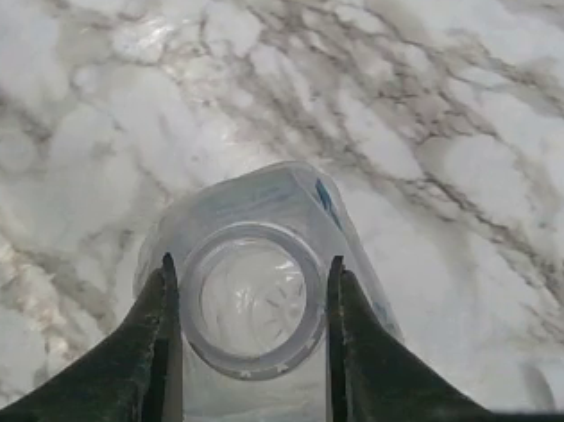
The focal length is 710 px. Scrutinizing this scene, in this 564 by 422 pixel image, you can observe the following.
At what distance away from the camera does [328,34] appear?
1.536 ft

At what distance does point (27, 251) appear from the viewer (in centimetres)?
44.3

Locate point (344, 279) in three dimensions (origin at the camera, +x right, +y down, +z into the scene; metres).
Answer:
(0.012, 0.013, 0.135)

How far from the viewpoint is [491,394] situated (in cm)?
41.4

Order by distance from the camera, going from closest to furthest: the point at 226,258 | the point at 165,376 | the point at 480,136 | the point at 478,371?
the point at 165,376, the point at 226,258, the point at 478,371, the point at 480,136

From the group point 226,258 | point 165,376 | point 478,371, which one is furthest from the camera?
point 478,371

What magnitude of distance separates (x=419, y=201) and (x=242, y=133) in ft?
0.397

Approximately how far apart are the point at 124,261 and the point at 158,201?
4.3cm

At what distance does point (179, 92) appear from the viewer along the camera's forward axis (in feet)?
1.519

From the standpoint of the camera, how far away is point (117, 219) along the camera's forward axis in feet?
1.461

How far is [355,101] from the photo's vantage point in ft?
1.500

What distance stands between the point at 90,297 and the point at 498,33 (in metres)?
0.315

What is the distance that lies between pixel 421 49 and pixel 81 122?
23.0 centimetres

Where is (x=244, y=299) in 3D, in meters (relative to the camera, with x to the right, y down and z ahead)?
(-0.007, 0.018, 0.141)

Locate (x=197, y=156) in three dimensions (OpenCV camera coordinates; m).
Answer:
(-0.054, -0.035, 0.452)

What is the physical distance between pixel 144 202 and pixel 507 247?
0.750 feet

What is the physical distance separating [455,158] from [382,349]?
36.5 cm

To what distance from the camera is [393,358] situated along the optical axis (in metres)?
0.094

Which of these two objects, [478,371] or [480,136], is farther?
[480,136]

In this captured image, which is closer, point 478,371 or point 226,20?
point 478,371

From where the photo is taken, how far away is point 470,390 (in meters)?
0.415

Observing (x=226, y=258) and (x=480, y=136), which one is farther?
(x=480, y=136)

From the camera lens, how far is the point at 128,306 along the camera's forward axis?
0.433 metres
